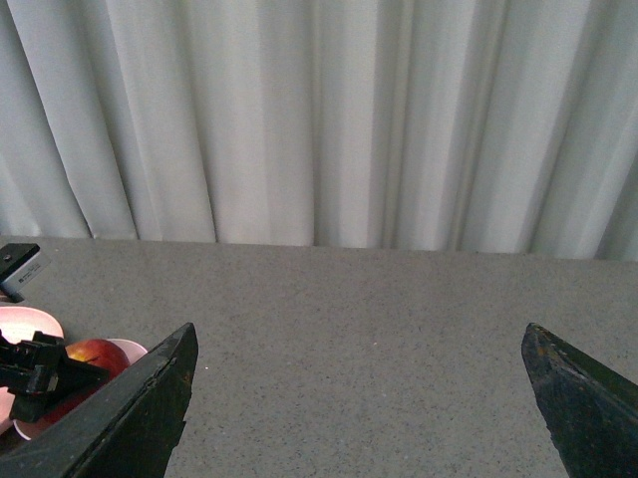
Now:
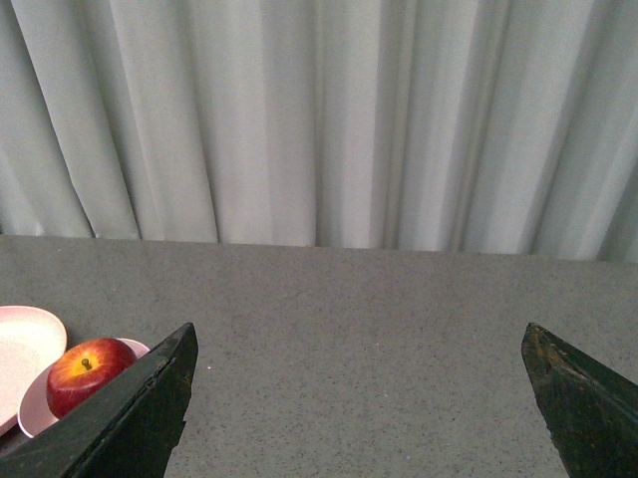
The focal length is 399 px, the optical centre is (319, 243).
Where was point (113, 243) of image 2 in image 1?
[110, 243]
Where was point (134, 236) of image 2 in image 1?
[131, 236]
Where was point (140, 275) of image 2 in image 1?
[137, 275]
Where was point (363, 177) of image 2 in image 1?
[361, 177]
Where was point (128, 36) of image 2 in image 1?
[124, 36]
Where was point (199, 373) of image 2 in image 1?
[198, 373]
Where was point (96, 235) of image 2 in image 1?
[93, 235]
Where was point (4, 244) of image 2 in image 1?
[1, 244]
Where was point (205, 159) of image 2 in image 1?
[203, 159]
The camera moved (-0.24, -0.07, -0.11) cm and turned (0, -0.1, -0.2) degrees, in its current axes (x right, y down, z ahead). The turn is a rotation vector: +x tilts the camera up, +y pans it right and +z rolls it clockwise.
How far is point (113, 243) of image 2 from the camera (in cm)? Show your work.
Same point in image 1: (110, 243)
Lens distortion: small
With the camera's turn undone = (110, 243) rotated by (0, 0.1, 0.2) degrees = (111, 242)
Parallax in x = 111 - 113 = -2 px, too small to triangulate
Depth by eye ~ 71.2 cm
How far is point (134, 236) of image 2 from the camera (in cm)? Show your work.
Same point in image 1: (131, 236)
Lens distortion: small
With the camera's turn undone = (131, 236) rotated by (0, 0.1, 0.2) degrees = (132, 235)
Parallax in x = 132 - 134 = -2 px, too small to triangulate
Depth by eye ~ 72.3 cm
